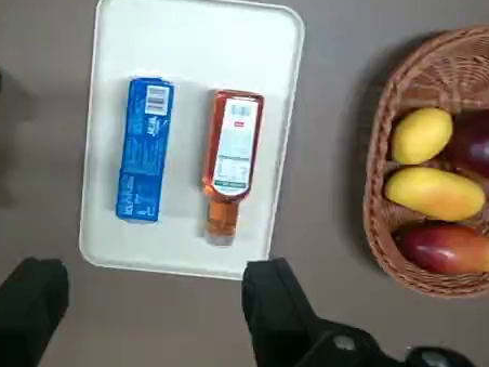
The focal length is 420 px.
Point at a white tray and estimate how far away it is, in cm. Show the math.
Location: (207, 46)
Edges: (88, 123), (286, 147)
Size in pixels = √((286 - 88)² + (147 - 123)²) = 199 px
True size ≈ 26.8 cm
Distance = focal length × true size / size in pixels = 420 × 26.8 / 199 = 56.6 cm
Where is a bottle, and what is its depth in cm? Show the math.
Location: (236, 117)
Edges: (219, 244), (240, 91)
Size in pixels = √((240 - 219)² + (244 - 91)²) = 154 px
True size ≈ 20.1 cm
Distance = focal length × true size / size in pixels = 420 × 20.1 / 154 = 54.8 cm
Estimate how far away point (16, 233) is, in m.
0.588
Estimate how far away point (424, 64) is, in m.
0.507
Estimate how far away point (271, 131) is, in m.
0.564
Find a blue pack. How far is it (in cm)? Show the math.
Location: (152, 94)
Edges: (137, 219), (152, 78)
Size in pixels = √((152 - 137)² + (219 - 78)²) = 142 px
True size ≈ 17.6 cm
Distance = focal length × true size / size in pixels = 420 × 17.6 / 142 = 52.1 cm
